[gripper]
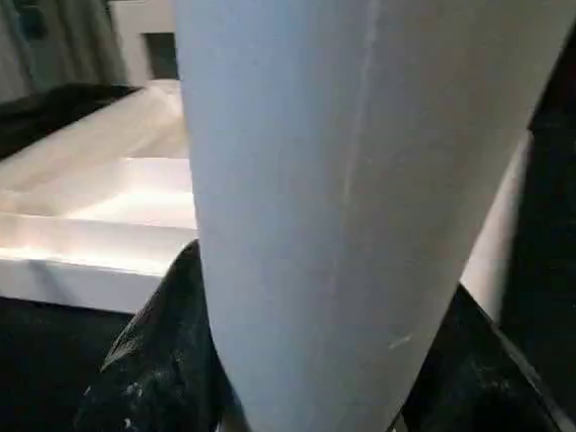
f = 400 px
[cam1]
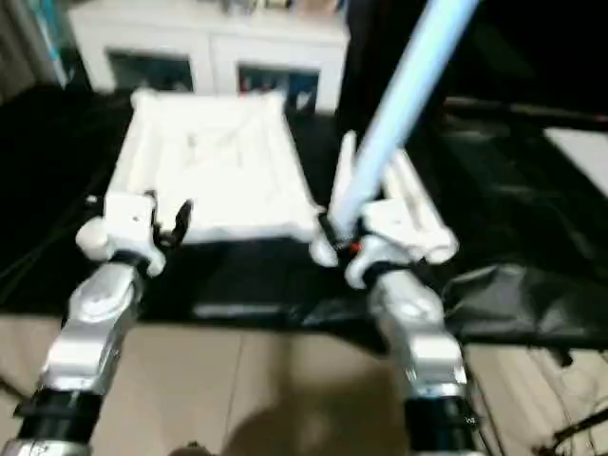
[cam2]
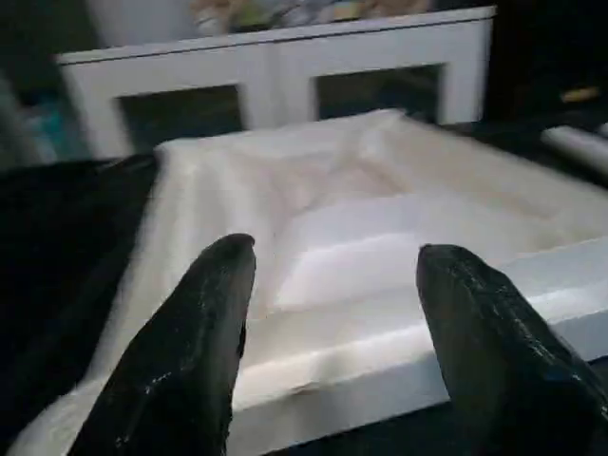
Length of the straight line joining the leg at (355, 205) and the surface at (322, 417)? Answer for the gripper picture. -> Just about 4.3 cm.
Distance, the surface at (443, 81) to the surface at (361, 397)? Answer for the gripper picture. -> About 5.3 cm, straight-line.
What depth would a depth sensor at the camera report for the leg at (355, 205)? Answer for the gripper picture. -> Its depth is about 4.9 cm.
